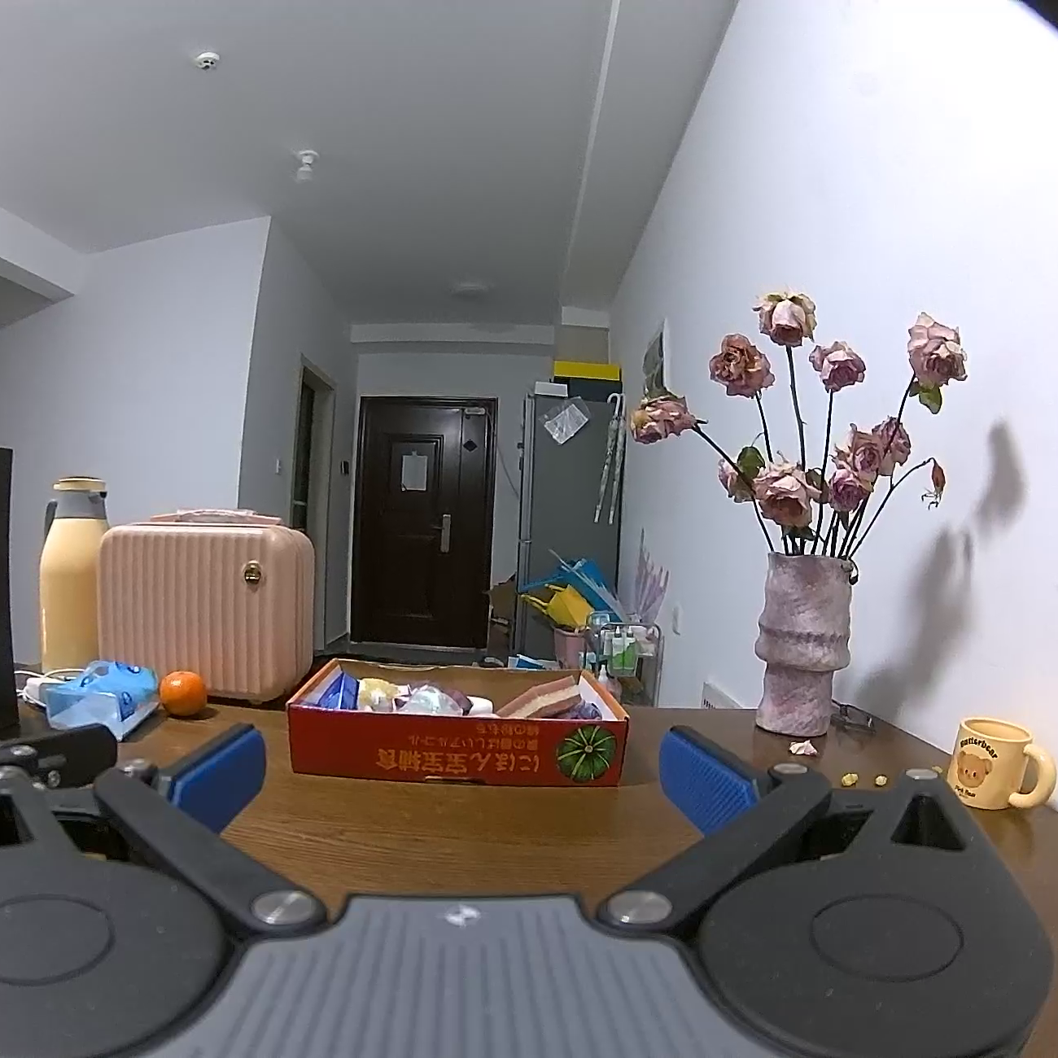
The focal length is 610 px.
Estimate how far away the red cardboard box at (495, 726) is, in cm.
58.5
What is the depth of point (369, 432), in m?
5.066
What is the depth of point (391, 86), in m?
1.737
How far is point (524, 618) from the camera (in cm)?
331.1
